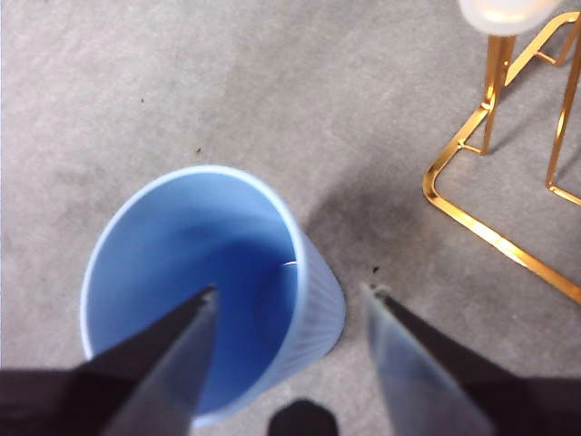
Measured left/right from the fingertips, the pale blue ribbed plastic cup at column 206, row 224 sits 3.9 cm left.
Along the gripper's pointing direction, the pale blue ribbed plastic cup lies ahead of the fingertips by 4.7 cm.
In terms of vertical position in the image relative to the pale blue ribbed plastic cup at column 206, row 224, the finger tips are further down.
